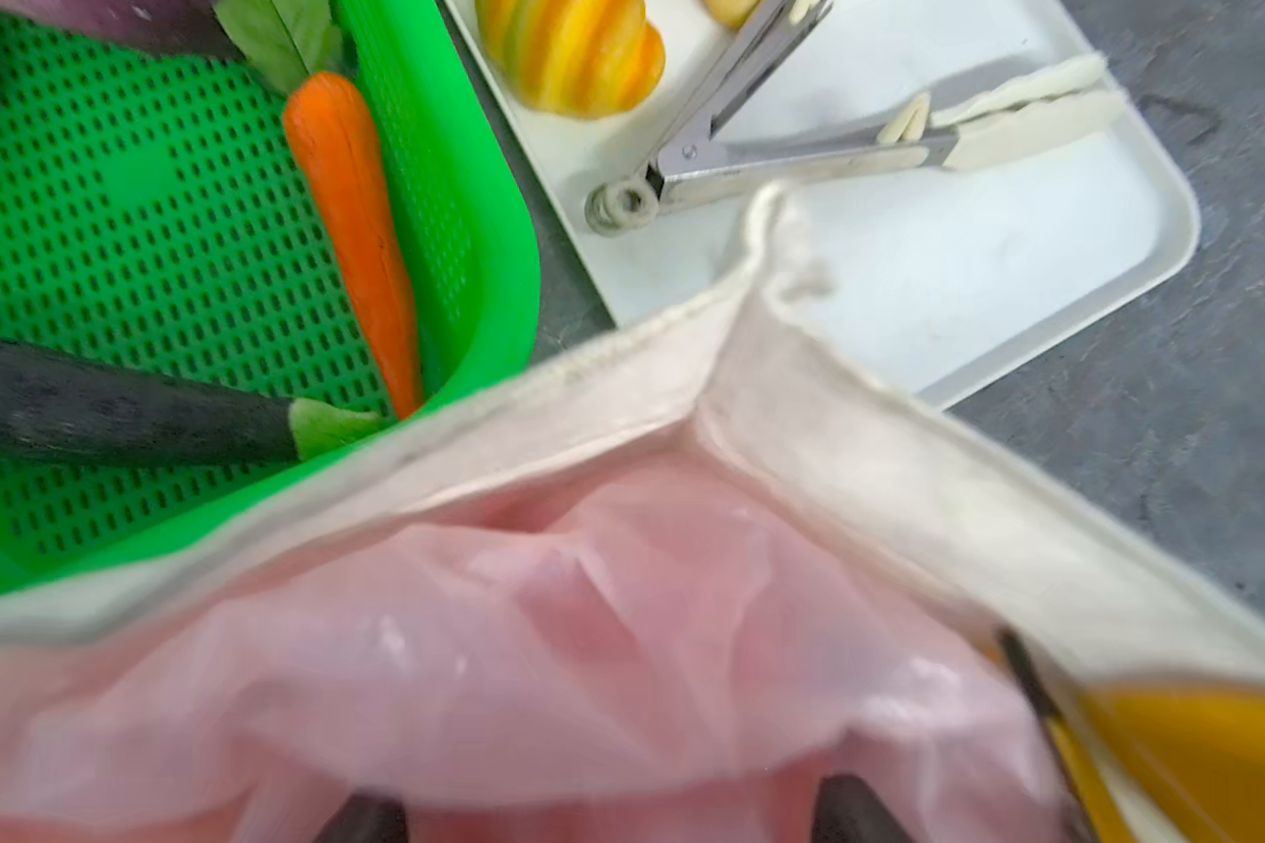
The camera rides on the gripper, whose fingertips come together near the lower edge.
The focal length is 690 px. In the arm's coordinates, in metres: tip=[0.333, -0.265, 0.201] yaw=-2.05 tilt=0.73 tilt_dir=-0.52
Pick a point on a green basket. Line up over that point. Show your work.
Green basket: at (111, 228)
Spot straight below the gripper: (568, 701)
Gap right in the image ≈ -0.202 m
Gap up in the image ≈ 0.185 m
Image right, in the arm's axes = (cos(yaw), sin(yaw)) = (cos(-2.05), sin(-2.05)) = (-0.461, -0.887)
Image up, in the arm's axes = (-sin(yaw), cos(yaw)) = (0.887, -0.461)
Move = gap right · image right + gap up · image up = -0.202 · (-0.461, -0.887) + 0.185 · (0.887, -0.461) = (0.257, 0.094) m
Goal = tip + move = (0.333, -0.265) + (0.257, 0.094) = (0.590, -0.171) m
Distance to move = √(0.257² + 0.094²) = 0.274 m
Lined up to begin with (within 0.02 m)? 0.274 ≥ 0.02, so no
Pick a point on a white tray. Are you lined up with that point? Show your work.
White tray: at (980, 262)
Spot straight below the gripper: (568, 701)
Gap right in the image ≈ 0.190 m
Gap up in the image ≈ 0.180 m
Image right, in the arm's axes = (cos(yaw), sin(yaw)) = (cos(-2.05), sin(-2.05)) = (-0.461, -0.887)
Image up, in the arm's axes = (-sin(yaw), cos(yaw)) = (0.887, -0.461)
Move = gap right · image right + gap up · image up = 0.190 · (-0.461, -0.887) + 0.180 · (0.887, -0.461) = (0.072, -0.252) m
Goal = tip + move = (0.333, -0.265) + (0.072, -0.252) = (0.405, -0.517) m
Distance to move = √(0.072² + (-0.252)²) = 0.262 m
Lined up (within 0.02 m)? 0.262 ≥ 0.02, so no
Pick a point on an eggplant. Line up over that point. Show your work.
Eggplant: at (3, 398)
Spot straight below the gripper: (568, 701)
Gap right in the image ≈ -0.201 m
Gap up in the image ≈ 0.100 m
Image right, in the arm's axes = (cos(yaw), sin(yaw)) = (cos(-2.05), sin(-2.05)) = (-0.461, -0.887)
Image up, in the arm's axes = (-sin(yaw), cos(yaw)) = (0.887, -0.461)
Move = gap right · image right + gap up · image up = -0.201 · (-0.461, -0.887) + 0.100 · (0.887, -0.461) = (0.181, 0.132) m
Goal = tip + move = (0.333, -0.265) + (0.181, 0.132) = (0.514, -0.133) m
Distance to move = √(0.181² + 0.132²) = 0.224 m
Lined up to begin with (within 0.02 m)? 0.224 ≥ 0.02, so no
